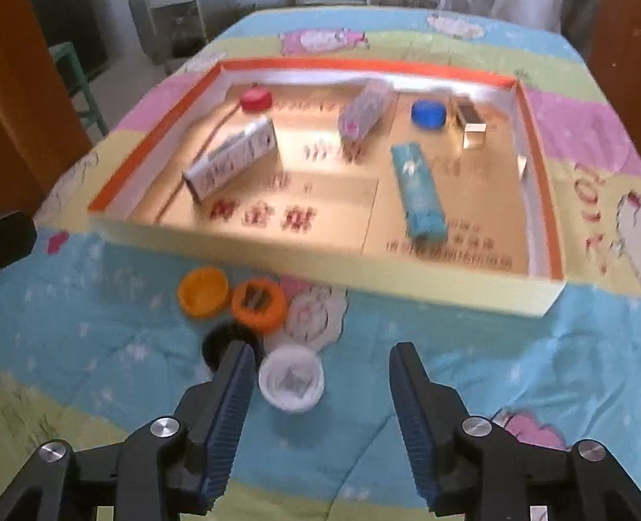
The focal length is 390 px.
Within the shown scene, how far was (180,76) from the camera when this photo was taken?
425 millimetres

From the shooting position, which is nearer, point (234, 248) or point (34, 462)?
point (34, 462)

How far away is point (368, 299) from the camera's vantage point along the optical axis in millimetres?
211

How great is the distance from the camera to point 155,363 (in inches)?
7.87

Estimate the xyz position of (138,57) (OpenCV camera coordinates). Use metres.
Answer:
(-1.271, -1.397, 2.252)

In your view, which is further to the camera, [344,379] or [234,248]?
[234,248]

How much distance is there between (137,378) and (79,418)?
0.045 meters

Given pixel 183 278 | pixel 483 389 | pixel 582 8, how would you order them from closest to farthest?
pixel 483 389 → pixel 183 278 → pixel 582 8

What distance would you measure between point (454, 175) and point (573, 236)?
0.311 feet

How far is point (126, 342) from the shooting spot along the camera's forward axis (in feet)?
0.685

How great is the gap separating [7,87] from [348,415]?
1.184ft

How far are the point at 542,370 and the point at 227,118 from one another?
320mm

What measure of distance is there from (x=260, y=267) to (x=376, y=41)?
36.9cm

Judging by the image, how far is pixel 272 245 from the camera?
0.204 meters

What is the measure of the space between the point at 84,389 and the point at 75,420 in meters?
0.020

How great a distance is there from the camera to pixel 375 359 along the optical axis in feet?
0.623

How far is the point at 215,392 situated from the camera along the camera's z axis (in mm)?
91

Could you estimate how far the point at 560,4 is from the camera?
3.209ft

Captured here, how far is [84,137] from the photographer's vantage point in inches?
13.46

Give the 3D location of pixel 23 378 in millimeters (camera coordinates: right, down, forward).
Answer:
(-193, 78, 193)

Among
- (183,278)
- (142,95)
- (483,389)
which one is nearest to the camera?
(483,389)

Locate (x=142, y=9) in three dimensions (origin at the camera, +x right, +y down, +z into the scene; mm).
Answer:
(-1031, -1431, 1744)

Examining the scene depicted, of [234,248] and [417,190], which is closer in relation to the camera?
[234,248]
